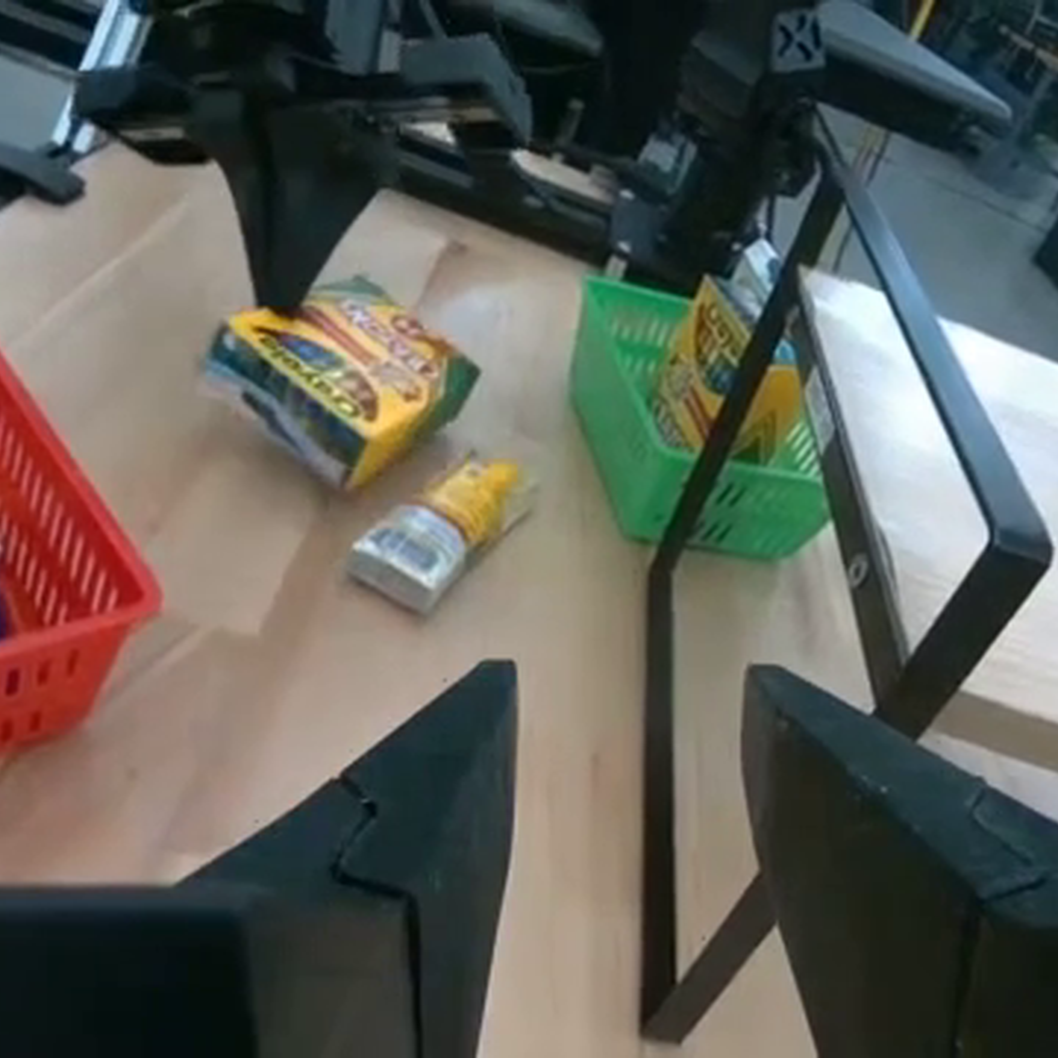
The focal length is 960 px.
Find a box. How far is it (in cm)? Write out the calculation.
Pixel: (345, 380)
Edge pixels: (280, 315), (421, 443)
Size in pixels = √((421 − 280)² + (443 − 315)²) = 190 px
Real size ≈ 7.5 cm
Depth = focal length × real size ÷ size in pixels = 960 × 7.5 ÷ 190 = 37.9 cm
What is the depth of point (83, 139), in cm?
52.4
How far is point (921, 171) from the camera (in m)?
5.203
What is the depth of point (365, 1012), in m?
0.049
